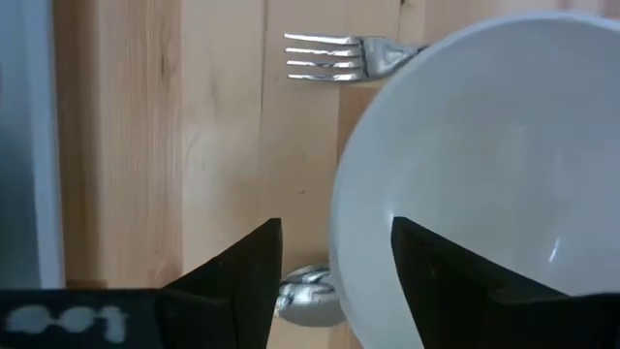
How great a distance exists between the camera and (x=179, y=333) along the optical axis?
0.125 ft

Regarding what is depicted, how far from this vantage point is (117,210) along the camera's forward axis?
17.6 cm

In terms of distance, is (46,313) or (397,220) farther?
(397,220)

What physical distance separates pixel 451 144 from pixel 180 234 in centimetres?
16.3

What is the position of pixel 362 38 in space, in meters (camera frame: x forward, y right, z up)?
(0.172, 0.028, 0.077)

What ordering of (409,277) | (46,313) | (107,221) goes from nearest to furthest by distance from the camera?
1. (46,313)
2. (409,277)
3. (107,221)

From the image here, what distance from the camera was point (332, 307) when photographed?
18.3 cm

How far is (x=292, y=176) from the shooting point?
179 mm

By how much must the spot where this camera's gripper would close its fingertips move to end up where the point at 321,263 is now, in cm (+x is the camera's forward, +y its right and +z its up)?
(7.6, -0.5, -3.1)

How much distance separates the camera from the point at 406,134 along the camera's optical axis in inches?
6.39

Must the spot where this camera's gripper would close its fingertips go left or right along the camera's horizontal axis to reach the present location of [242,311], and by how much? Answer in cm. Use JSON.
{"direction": "left", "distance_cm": 2.4}

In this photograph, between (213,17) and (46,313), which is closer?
(46,313)

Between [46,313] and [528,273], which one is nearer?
[46,313]

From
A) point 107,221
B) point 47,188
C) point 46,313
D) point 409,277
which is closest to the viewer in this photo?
point 46,313

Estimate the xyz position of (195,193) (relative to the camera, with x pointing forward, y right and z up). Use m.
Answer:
(0.177, -0.066, -0.009)

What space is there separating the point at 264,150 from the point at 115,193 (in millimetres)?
87

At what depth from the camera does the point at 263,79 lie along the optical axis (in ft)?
0.56

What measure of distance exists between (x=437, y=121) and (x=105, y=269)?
0.670ft

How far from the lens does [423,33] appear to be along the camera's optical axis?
0.17 metres

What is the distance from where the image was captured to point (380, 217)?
0.17 meters

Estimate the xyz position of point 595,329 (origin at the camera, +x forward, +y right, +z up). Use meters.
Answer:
(0.039, 0.035, -0.019)

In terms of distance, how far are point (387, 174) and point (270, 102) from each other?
75mm

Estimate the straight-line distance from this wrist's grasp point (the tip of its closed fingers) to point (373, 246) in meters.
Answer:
0.06

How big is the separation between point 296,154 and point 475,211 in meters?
0.11

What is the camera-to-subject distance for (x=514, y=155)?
0.600 ft

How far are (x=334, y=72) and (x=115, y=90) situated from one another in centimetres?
12.0

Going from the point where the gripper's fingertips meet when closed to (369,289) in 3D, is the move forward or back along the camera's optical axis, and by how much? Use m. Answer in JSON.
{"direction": "forward", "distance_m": 0.043}
